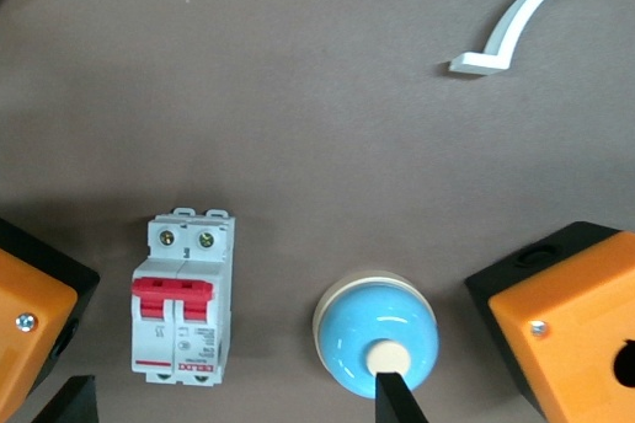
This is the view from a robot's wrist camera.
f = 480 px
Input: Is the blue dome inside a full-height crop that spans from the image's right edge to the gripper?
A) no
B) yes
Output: B
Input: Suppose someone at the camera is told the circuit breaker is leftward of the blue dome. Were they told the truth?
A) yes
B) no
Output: A
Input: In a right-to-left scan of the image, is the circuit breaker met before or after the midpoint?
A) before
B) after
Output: B
